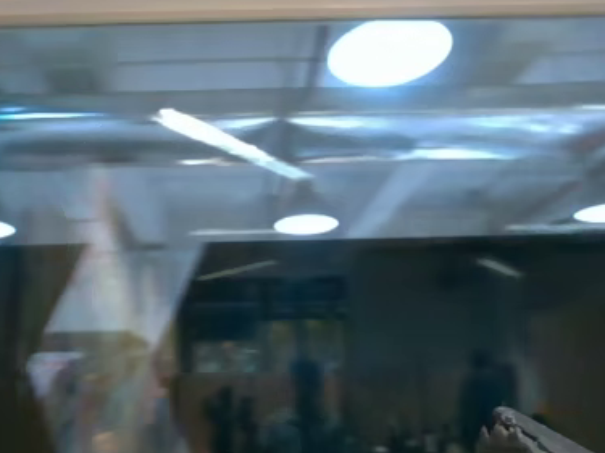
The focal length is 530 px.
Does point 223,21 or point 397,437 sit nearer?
point 397,437

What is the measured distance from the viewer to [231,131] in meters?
1.013

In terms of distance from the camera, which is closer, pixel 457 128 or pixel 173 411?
pixel 173 411

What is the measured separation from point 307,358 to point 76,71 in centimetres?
70.3

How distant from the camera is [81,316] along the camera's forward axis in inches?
33.61

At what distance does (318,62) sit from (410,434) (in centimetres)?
70.5

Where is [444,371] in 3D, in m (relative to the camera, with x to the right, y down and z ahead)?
(0.236, 0.247, 0.921)

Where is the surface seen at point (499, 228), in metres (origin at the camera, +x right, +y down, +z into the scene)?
(0.355, 0.005, 1.026)

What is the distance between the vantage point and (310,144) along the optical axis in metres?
1.036

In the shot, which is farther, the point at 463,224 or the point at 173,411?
the point at 463,224

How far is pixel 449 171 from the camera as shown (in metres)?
1.054

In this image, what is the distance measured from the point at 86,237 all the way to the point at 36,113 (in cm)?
27.9

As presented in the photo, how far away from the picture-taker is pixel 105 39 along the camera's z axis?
993 mm

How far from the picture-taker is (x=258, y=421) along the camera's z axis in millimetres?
848

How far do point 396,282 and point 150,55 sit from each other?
63.5 cm

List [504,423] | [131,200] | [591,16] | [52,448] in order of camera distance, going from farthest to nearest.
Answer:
[591,16]
[131,200]
[52,448]
[504,423]

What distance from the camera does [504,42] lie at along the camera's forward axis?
1.105m

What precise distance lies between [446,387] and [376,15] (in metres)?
0.714

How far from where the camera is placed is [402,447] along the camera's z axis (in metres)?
0.872

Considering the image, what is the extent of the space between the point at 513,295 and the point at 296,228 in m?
0.402

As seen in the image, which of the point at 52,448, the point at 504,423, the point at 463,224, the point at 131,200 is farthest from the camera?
the point at 463,224

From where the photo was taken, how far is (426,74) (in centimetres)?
108.5

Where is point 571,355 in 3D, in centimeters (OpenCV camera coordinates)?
(45.6, 22.3, 96.2)
